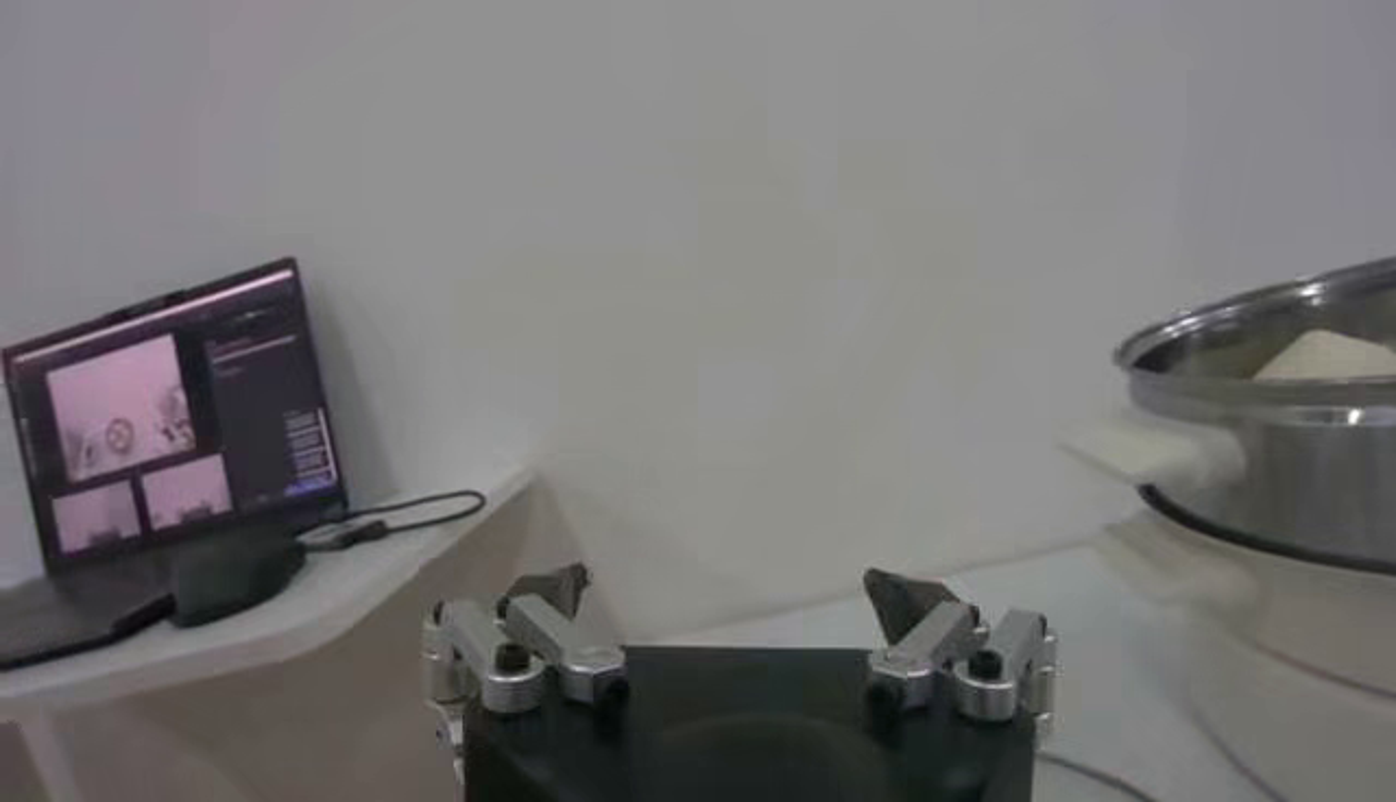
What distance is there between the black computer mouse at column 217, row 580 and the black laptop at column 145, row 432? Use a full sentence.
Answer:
A straight line from the black computer mouse at column 217, row 580 to the black laptop at column 145, row 432 would be 39.7 cm long.
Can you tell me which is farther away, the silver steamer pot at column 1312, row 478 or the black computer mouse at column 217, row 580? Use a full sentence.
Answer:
Of the silver steamer pot at column 1312, row 478 and the black computer mouse at column 217, row 580, the camera is farther from the black computer mouse.
